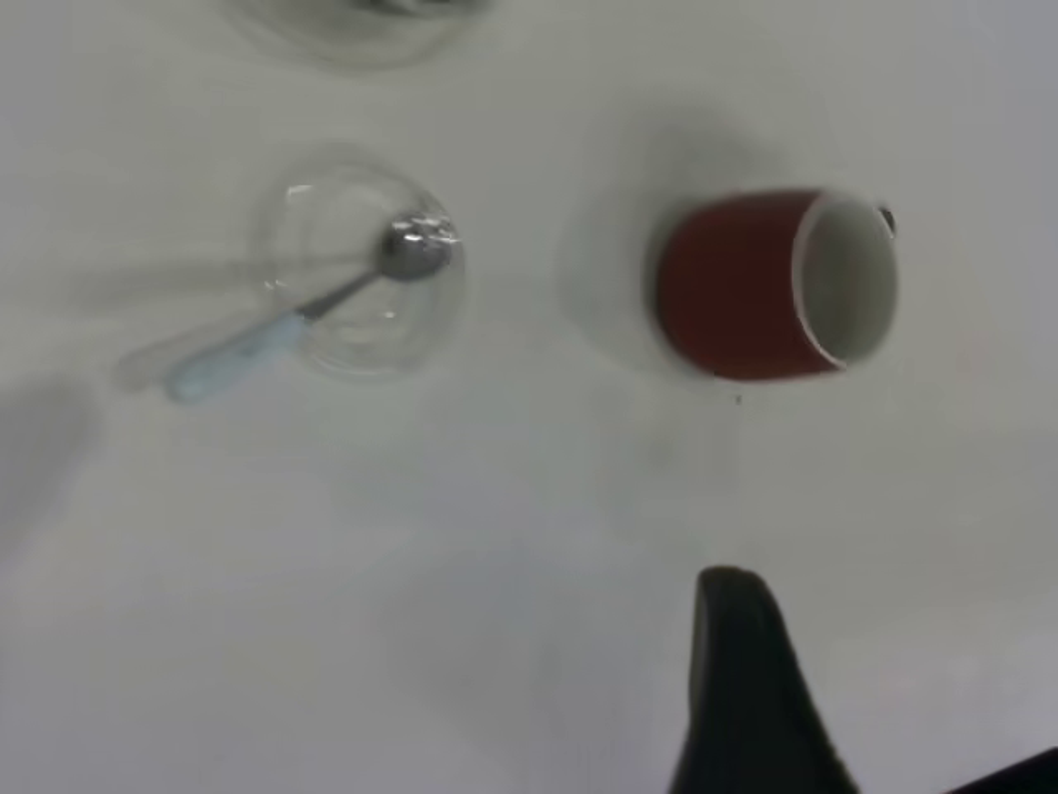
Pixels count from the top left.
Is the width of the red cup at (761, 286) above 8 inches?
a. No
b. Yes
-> a.
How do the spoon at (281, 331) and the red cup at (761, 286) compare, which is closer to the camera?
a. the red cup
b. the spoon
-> b.
